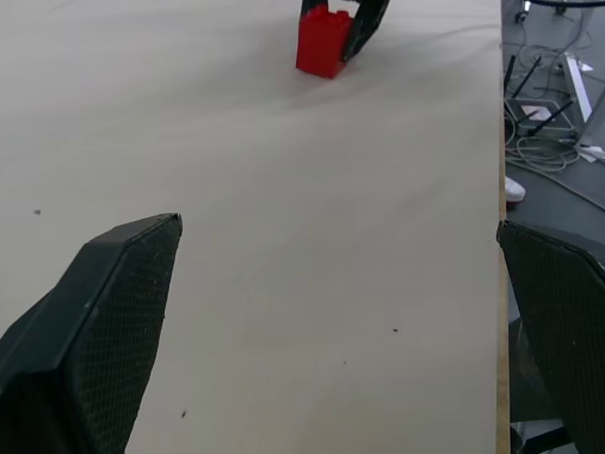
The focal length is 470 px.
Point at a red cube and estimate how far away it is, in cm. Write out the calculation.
Location: (322, 38)
Endpoints: (314, 74), (329, 10)
Span in pixels = √((329 - 314)² + (74 - 10)²) = 66 px
Actual span ≈ 4.6 cm
Distance = focal length · actual span / span in pixels = 470 · 4.6 / 66 = 32.8 cm
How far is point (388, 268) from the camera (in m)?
0.210
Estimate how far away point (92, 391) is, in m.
0.062
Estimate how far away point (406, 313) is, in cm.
19.2
